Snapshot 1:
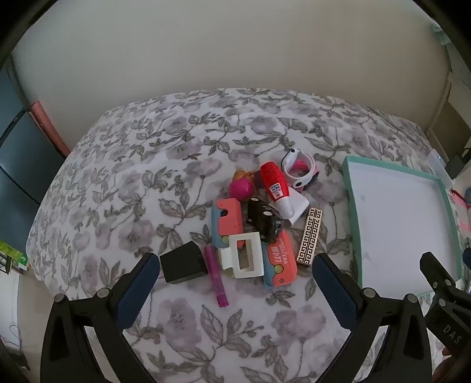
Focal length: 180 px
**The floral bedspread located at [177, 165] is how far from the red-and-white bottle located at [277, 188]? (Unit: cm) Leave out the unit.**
19.6

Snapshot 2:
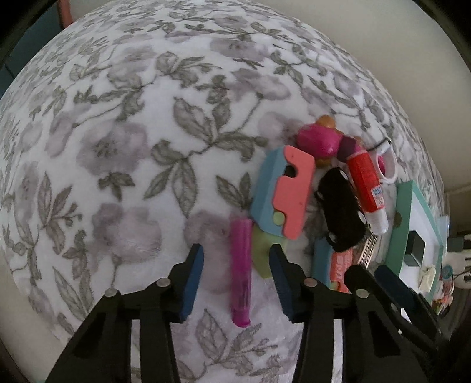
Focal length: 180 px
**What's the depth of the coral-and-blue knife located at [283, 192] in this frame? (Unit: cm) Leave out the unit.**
12.8

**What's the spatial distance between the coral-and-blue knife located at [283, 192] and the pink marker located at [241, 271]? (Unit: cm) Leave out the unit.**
6.3

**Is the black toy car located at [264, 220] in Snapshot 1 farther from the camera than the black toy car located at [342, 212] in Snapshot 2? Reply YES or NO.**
YES.

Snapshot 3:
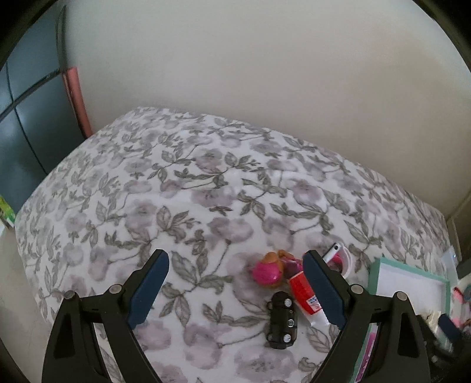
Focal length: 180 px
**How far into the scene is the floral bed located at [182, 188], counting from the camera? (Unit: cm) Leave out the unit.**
32.3

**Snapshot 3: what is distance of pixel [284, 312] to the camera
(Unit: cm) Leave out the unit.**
17.4

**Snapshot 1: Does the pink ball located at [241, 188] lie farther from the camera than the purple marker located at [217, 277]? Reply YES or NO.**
YES.

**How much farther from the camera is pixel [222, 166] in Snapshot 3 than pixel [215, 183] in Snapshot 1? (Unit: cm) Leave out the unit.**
7.4

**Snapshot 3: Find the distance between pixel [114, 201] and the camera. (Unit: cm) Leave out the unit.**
30.0

